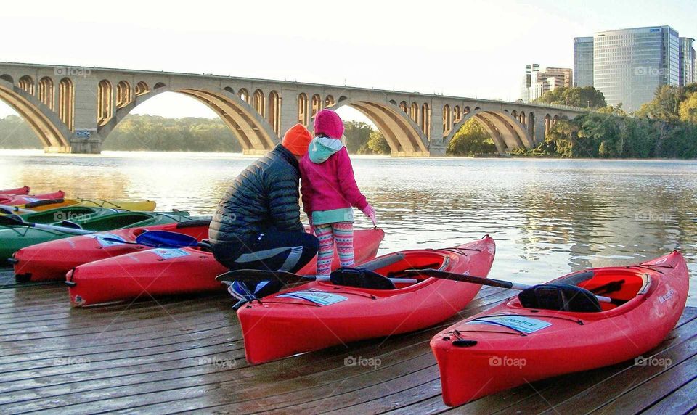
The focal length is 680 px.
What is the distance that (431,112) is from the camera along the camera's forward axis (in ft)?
201

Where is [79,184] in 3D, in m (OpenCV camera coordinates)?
(-7.95, -0.68, 20.20)

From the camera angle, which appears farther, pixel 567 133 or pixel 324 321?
pixel 567 133

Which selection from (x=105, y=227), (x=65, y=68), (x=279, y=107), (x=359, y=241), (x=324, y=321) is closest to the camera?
(x=324, y=321)

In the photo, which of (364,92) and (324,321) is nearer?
(324,321)

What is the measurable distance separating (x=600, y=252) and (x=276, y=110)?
42259mm

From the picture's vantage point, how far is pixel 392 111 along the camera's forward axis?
56.9 meters

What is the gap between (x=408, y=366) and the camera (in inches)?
135

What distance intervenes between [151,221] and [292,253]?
10.6 feet

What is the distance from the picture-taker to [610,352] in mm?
3262

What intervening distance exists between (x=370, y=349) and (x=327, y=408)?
0.92 meters

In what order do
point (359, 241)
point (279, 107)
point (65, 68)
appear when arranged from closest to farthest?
point (359, 241)
point (65, 68)
point (279, 107)

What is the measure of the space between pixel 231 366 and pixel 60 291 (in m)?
2.39

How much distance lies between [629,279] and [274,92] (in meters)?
46.0

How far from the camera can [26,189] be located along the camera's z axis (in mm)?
11625

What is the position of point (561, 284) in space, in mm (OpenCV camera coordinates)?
(1087, 394, 3486)

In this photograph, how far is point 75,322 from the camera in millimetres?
4203

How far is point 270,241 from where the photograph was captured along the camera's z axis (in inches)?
171

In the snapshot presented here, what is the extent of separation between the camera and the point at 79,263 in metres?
5.37

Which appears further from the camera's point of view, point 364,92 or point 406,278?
point 364,92

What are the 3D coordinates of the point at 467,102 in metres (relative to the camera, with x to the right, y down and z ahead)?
(11.05, -9.77, 63.66)

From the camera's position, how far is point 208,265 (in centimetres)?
495

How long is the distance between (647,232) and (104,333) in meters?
9.39
